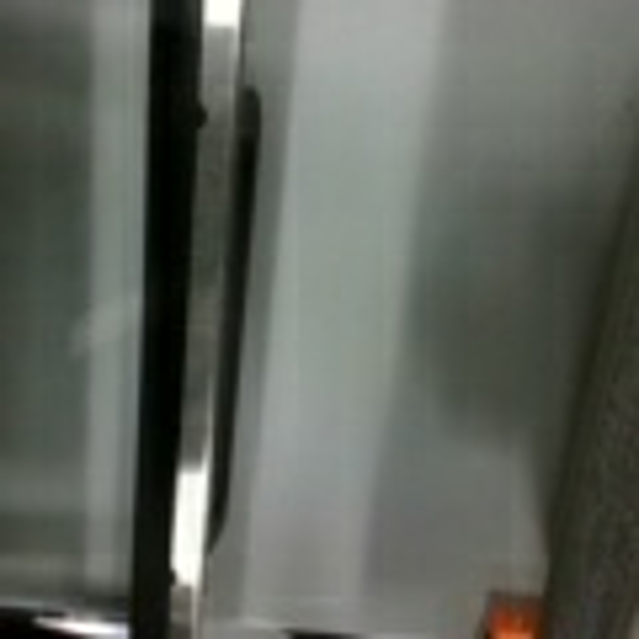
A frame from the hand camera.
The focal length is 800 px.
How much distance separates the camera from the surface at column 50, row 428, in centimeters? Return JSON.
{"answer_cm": 34.7}

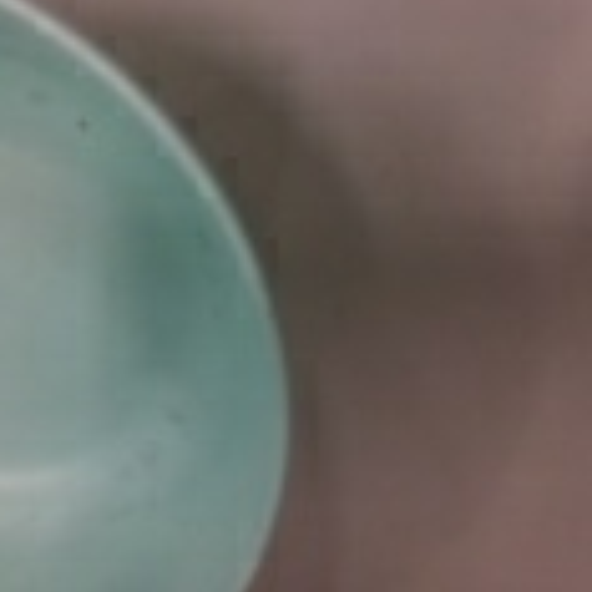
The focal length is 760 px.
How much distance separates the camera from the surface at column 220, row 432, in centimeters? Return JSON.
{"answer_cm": 14.9}

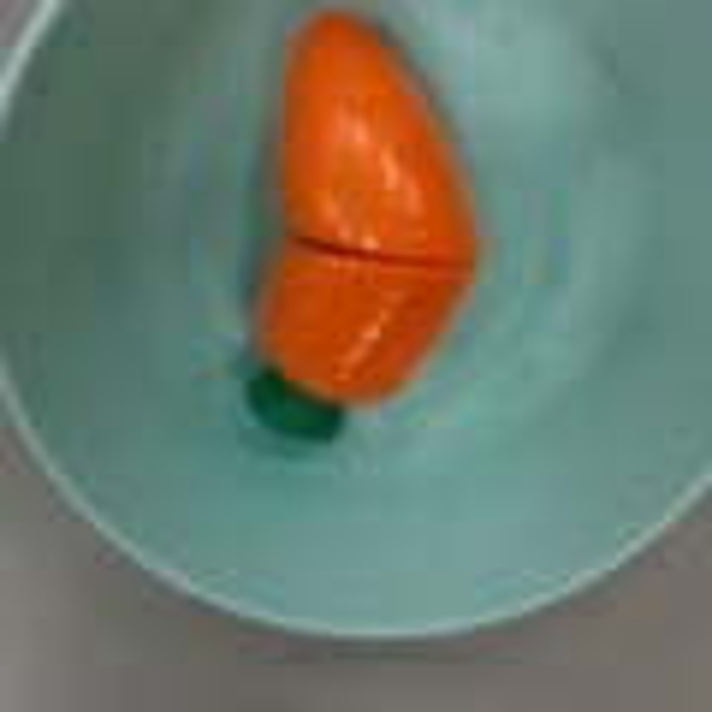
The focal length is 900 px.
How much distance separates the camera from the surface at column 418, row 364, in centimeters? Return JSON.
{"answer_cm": 16.9}

